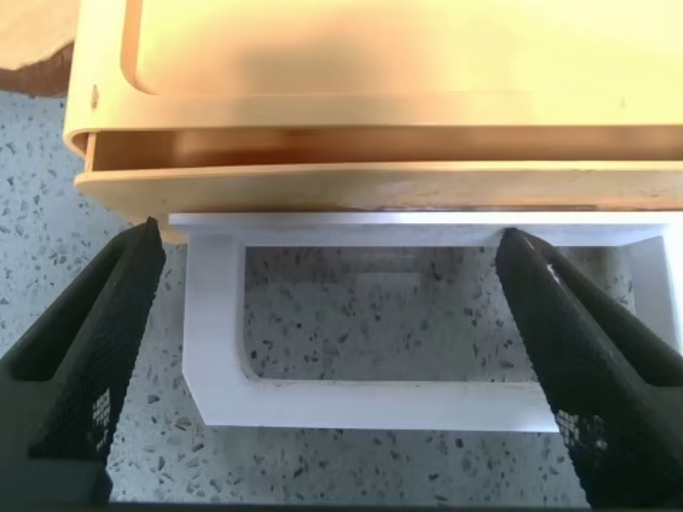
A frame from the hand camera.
distance camera the white loop handle at (440, 334)
I need it in m. Tell me briefly.
0.170 m, roughly.
Give me the range from the camera to pixel (417, 433). I need it in m. Tell me briefly.
Somewhere near 0.162 m.
Does the camera see pixel (484, 404) from a shorter distance than pixel (4, 161)? Write 1 for yes and 0 for no.
1
Which is nearer in depth, pixel (299, 322) or pixel (91, 403)? Tell me briefly.
Pixel (91, 403), I think.
Guess how far pixel (552, 374) is from the lens. I need it in m. Tell me briefly.
Around 0.101 m.
Pixel (84, 179) is how far from the camera? I need it in m. Answer in a sentence.
It's about 0.094 m away.
